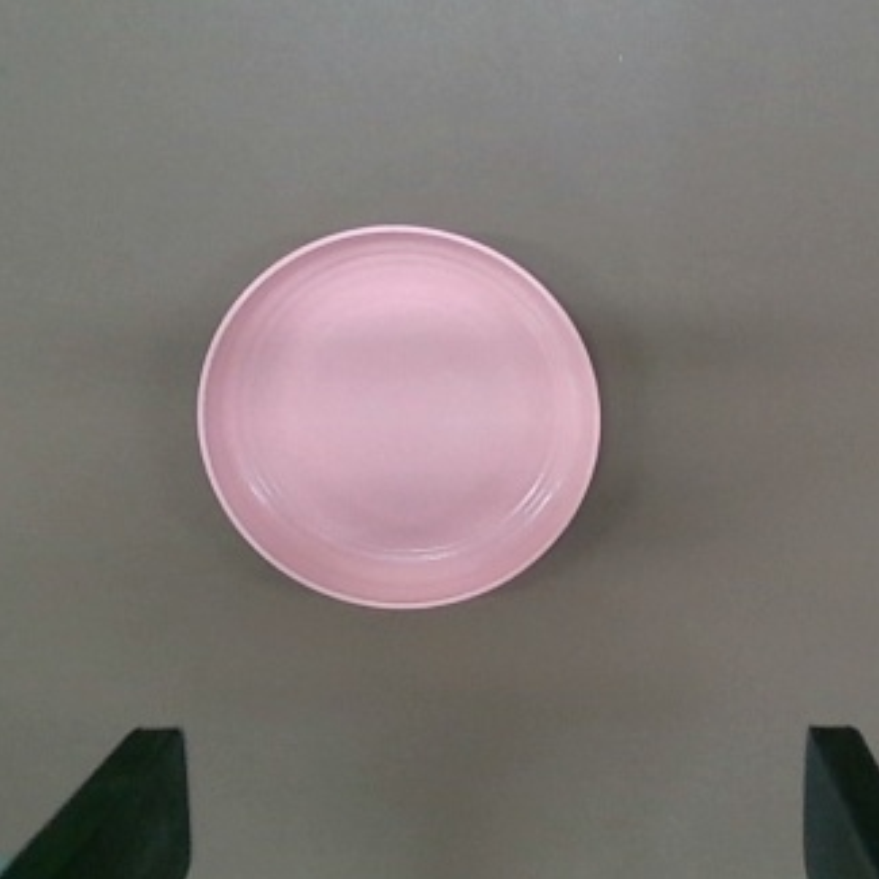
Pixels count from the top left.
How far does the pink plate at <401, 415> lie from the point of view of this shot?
54.3 cm
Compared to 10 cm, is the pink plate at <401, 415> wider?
yes
